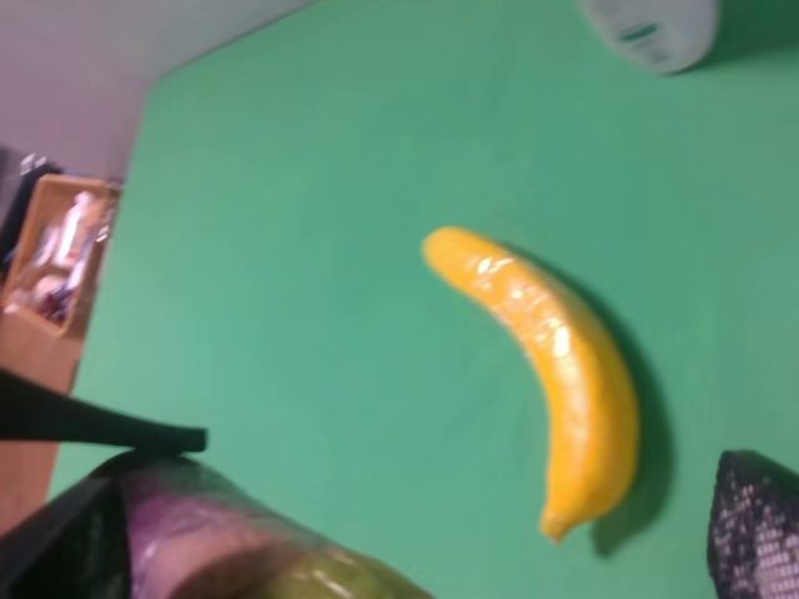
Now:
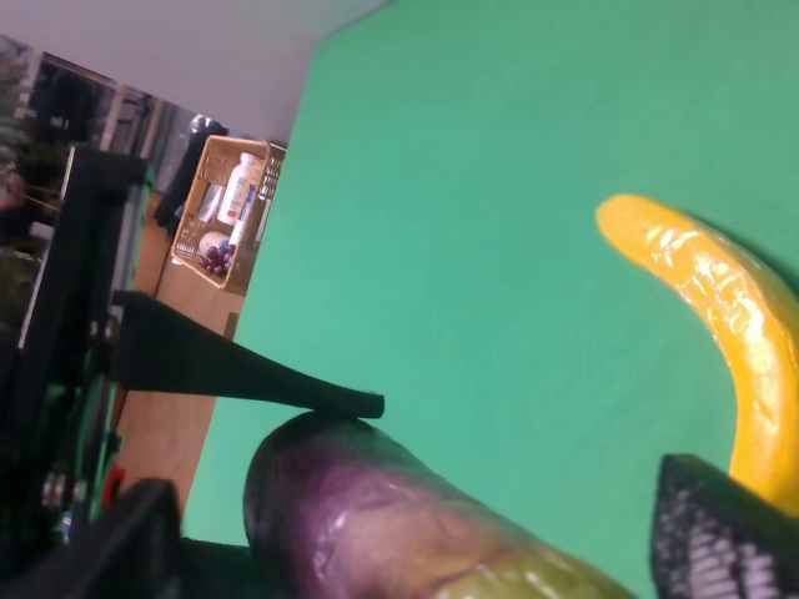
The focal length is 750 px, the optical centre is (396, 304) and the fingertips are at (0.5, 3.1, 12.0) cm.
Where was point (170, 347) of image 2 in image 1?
out of view
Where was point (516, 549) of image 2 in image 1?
[307, 553]
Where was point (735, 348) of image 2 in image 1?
[546, 363]
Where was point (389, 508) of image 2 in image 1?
[197, 532]
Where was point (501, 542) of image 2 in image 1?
[295, 548]
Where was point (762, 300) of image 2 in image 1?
[566, 318]
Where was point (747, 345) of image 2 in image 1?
[555, 359]
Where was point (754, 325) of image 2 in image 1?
[560, 341]
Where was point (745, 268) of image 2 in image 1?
[551, 290]
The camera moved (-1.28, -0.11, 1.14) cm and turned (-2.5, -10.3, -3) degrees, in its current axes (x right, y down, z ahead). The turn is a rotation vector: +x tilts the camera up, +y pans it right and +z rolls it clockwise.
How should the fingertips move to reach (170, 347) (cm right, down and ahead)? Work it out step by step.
In image 1: out of view, so can't triangulate
Depth ≈ 18.7 cm
Right of the camera = (x − centre x) × depth / focal length = (170 − 396) × 18.7 / 750 = -5.6 cm
Down from the camera = (y − centre y) × depth / focal length = (347 − 304) × 18.7 / 750 = 1.1 cm
From the fingertips = (right, down, depth) − fingertips = (-5.6, 1.1, 18.7) − (0.5, 3.1, 12.0) = (-6.1, -2.0, 6.7) cm
Would the fingertips close on that exact spot? no
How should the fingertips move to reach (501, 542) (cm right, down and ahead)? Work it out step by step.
In image 1: (295, 548)
Lens distortion: small
Without the rotation = (295, 548) rotated by (2.5, 10.3, 3) degrees = (419, 508)
Parallax in x = 419 − 501 = -82 px
Pixels from centre = 419 − 396 = 23 px
Depth = (focal length × move right − pixels from centre × move ahead) / parallax = (750 × (-1.28) − 23 × 1.14) / (-82) = (-960 − 26.22) / (-82) = -986.22 / (-82) = 12.0 cm
Right of the camera = (x − centre x) × depth / focal length = (501 − 396) × 12.0 / 750 = 1.7 cm
Down from the camera = (y − centre y) × depth / focal length = (542 − 304) × 12.0 / 750 = 3.8 cm
From the fingertips = (right, down, depth) − fingertips = (1.7, 3.8, 12.0) − (0.5, 3.1, 12.0) = (1.2, 0.7, 0.0) cm
Would the fingertips close on that exact spot? yes
